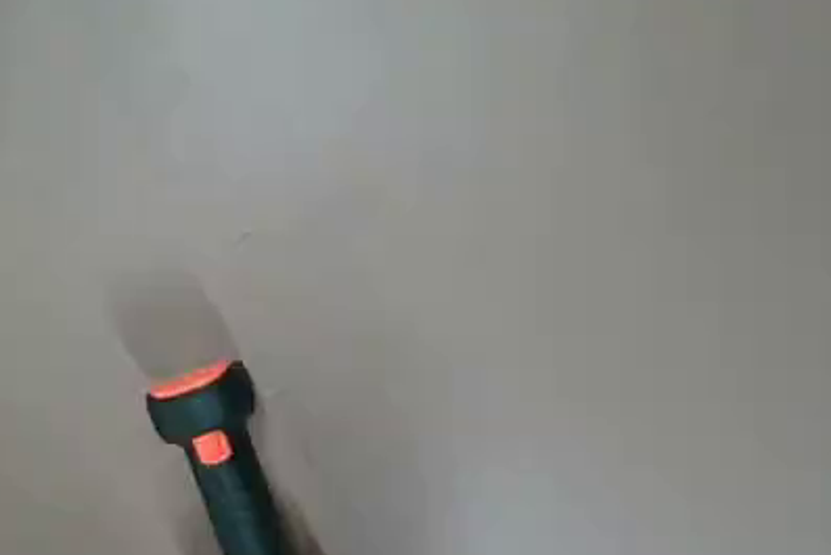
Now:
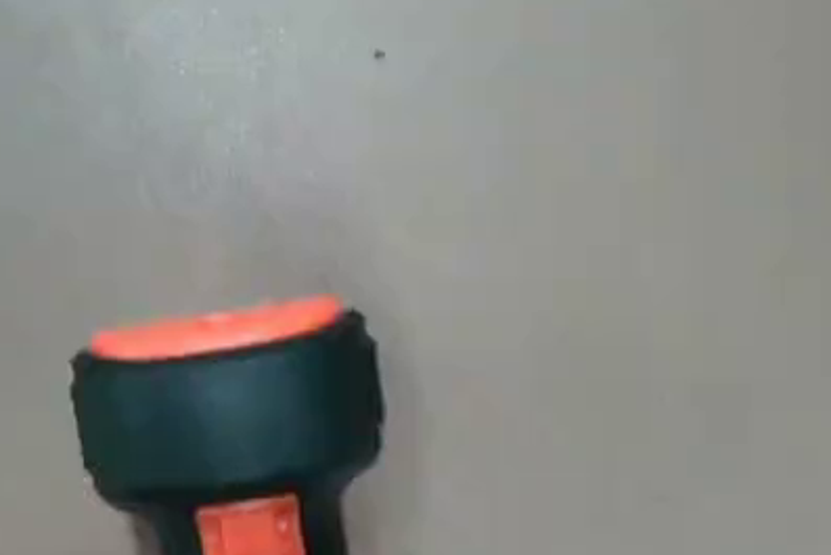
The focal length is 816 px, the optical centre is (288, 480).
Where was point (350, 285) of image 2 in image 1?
[251, 334]
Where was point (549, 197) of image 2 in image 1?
[329, 282]
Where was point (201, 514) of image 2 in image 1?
[194, 440]
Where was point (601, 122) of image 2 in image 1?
[345, 246]
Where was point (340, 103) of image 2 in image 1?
[233, 262]
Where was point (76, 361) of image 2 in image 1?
[146, 396]
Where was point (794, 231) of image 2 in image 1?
[443, 274]
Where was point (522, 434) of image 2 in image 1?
[338, 383]
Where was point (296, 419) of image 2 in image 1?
[217, 406]
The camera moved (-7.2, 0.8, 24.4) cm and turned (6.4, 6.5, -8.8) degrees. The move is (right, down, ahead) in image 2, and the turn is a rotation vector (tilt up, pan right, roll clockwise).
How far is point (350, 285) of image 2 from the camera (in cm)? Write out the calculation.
In image 1: (251, 334)
Lens distortion: small
Without the rotation = (251, 334) rotated by (-6.4, -6.5, 8.8) degrees = (175, 414)
Parallax in x = 175 - 350 = -175 px
Pixels from centre = 175 - 288 = -113 px
Depth = (focal length * move right - pixels from centre * move ahead) / parallax = (816 * (-7.2) - (-113) * 24.4) / (-175) = (-5875.2 - (-2757.2)) / (-175) = -3118 / (-175) = 17.8 cm
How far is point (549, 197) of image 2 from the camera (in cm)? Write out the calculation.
In image 1: (329, 282)
Lens distortion: small
Without the rotation = (329, 282) rotated by (-6.4, -6.5, 8.8) degrees = (259, 378)
Parallax in x = 259 - 549 = -290 px
Pixels from centre = 259 - 288 = -29 px
Depth = (focal length * move right - pixels from centre * move ahead) / parallax = (816 * (-7.2) - (-29) * 24.4) / (-290) = (-5875.2 - (-707.6)) / (-290) = -5167.6 / (-290) = 17.8 cm
